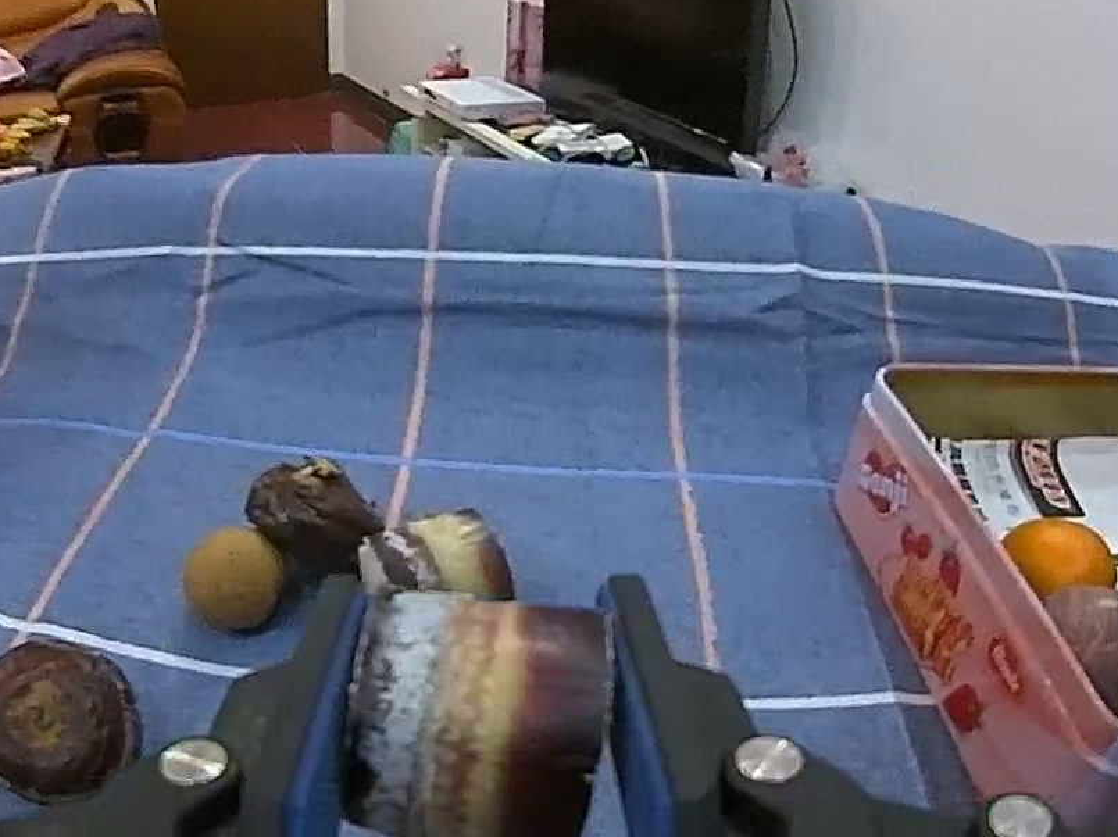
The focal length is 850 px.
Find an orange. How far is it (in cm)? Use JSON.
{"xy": [1049, 550], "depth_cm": 19.7}
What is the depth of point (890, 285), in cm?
30.9
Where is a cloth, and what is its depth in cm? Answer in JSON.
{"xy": [70, 49], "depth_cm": 294.5}
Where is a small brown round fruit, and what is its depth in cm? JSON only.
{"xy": [231, 575], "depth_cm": 20.2}
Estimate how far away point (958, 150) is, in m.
1.214
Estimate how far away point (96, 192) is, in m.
0.350
